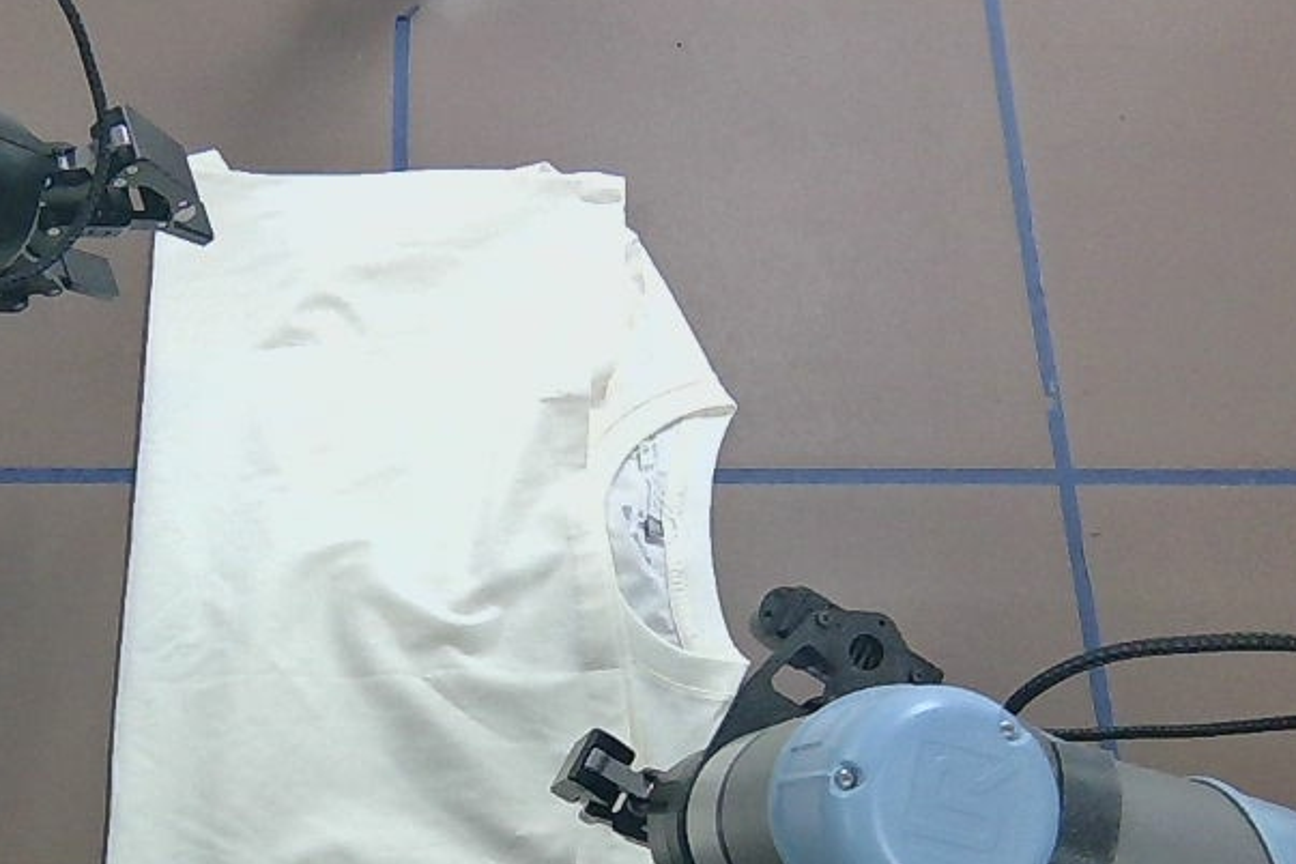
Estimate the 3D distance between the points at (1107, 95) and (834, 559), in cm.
39.8
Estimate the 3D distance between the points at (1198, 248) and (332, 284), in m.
0.56
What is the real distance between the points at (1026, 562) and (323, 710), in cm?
42.3
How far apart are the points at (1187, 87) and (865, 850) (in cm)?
80.4
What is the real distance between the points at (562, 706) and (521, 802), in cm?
6.4
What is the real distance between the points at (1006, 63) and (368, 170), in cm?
44.3
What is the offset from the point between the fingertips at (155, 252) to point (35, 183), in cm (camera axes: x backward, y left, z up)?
13.0, 2.6, -0.6
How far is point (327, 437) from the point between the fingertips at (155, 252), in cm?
16.6
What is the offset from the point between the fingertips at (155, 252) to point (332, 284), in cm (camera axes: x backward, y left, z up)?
-15.7, -7.9, 2.2
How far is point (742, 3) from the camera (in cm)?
102.9
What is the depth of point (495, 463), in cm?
88.8
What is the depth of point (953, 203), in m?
0.97
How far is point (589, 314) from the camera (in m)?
0.90
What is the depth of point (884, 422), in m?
0.92
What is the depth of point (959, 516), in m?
0.89
